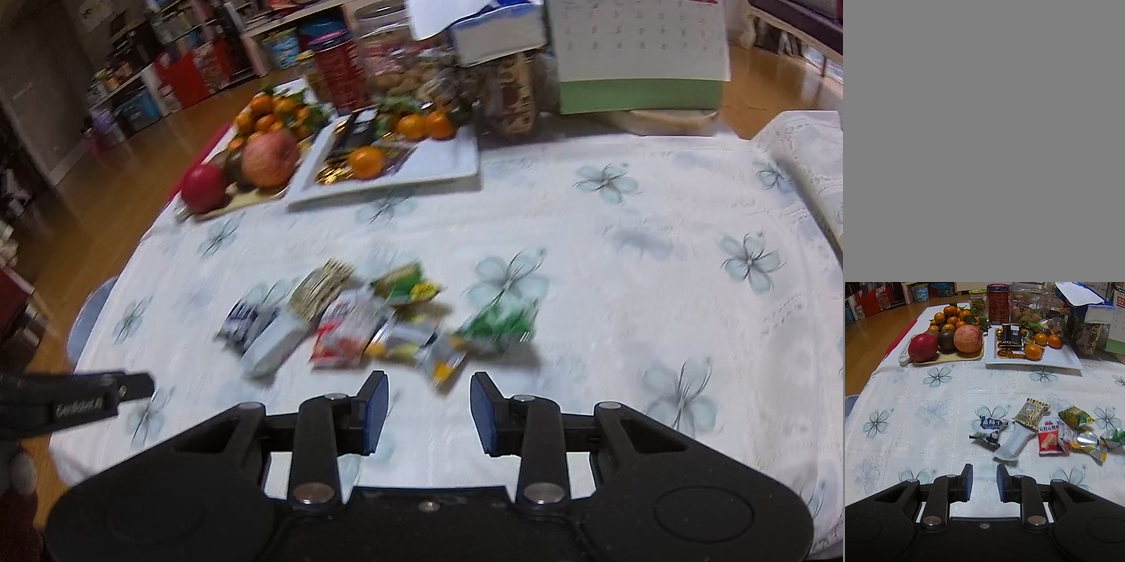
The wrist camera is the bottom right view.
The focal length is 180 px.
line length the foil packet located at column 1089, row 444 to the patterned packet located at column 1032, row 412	11.9cm
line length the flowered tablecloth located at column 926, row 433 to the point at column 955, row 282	220.3cm
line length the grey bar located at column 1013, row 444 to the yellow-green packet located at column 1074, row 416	12.9cm
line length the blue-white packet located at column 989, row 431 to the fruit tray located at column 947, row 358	27.3cm
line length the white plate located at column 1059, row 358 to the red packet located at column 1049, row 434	26.4cm
